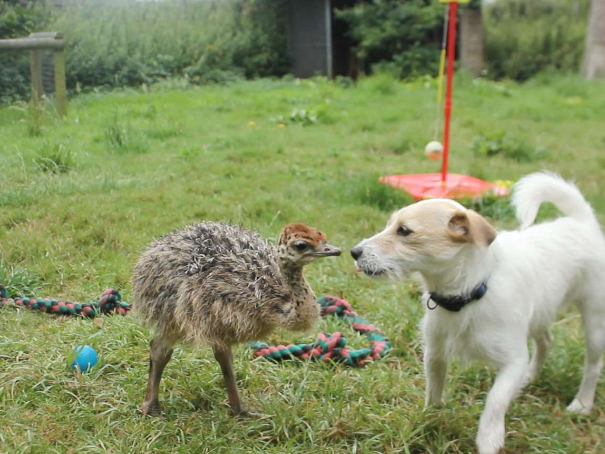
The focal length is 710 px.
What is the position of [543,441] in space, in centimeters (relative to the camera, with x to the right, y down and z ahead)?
(119, 106, 354)

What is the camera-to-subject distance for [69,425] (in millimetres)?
3093

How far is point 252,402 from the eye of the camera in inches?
138

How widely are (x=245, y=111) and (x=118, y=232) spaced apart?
379 centimetres

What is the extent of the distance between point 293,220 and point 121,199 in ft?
5.06

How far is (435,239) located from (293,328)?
75 cm

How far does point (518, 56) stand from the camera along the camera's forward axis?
20153 millimetres

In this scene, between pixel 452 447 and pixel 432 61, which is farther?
pixel 432 61

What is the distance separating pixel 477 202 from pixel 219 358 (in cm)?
438

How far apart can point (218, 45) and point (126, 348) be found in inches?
141

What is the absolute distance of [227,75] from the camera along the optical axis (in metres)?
6.75

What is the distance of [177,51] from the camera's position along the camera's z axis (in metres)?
5.92

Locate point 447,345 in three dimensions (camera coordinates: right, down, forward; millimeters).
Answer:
(700, 571, 3450)

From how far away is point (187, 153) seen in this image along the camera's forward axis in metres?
6.06

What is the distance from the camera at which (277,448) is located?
313 cm

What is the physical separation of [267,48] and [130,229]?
4073mm

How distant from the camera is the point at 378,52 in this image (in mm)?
17779

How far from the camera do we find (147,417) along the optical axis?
321 centimetres

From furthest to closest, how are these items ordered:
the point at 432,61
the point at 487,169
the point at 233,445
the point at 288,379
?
1. the point at 432,61
2. the point at 487,169
3. the point at 288,379
4. the point at 233,445

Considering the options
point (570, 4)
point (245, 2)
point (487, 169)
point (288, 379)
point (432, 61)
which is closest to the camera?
point (288, 379)

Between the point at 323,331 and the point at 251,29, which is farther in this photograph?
the point at 251,29

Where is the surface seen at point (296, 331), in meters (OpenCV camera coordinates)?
(-0.02, 0.47, 3.18)
